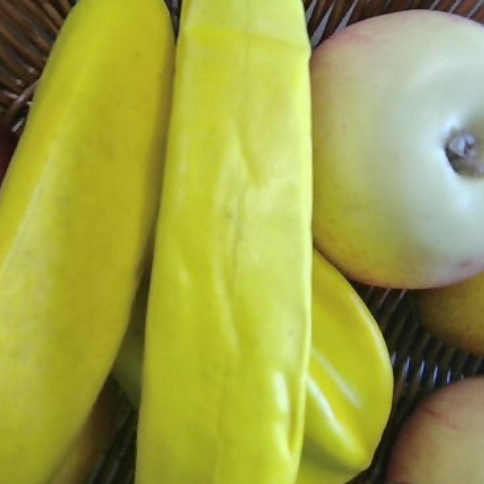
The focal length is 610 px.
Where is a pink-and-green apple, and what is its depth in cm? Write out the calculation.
Location: (435, 139)
Edges: (434, 10), (439, 285)
Apparent size = sqrt((439 - 434)**2 + (285 - 10)**2) = 275 px
True size ~ 7.4 cm
Distance from the camera = focal length * true size / apparent size = 610 * 7.4 / 275 = 16.4 cm
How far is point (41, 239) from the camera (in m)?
0.134
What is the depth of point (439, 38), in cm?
15.7
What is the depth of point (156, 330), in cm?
12.5
